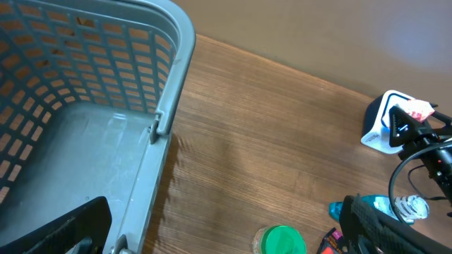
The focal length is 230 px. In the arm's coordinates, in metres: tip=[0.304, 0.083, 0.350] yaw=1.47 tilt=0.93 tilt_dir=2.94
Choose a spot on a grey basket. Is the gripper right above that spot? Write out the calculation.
Grey basket: at (177, 64)
Spot straight below the gripper: (199, 234)
Offset right in the image ≈ -0.036 m
Offset up in the image ≈ 0.141 m
Image right, in the arm's axes = (cos(yaw), sin(yaw)) = (cos(1.47), sin(1.47)) = (0.101, 0.995)
Image up, in the arm's axes = (-sin(yaw), cos(yaw)) = (-0.995, 0.101)
Move = offset right · image right + offset up · image up = -0.036 · (0.101, 0.995) + 0.141 · (-0.995, 0.101) = (-0.144, -0.022) m
New position = tip + move = (0.304, 0.083) + (-0.144, -0.022) = (0.160, 0.061) m
Length of the move = √((-0.144)² + (-0.022)²) = 0.146 m
Lined up (within 0.02 m)? 0.146 ≥ 0.02, so no
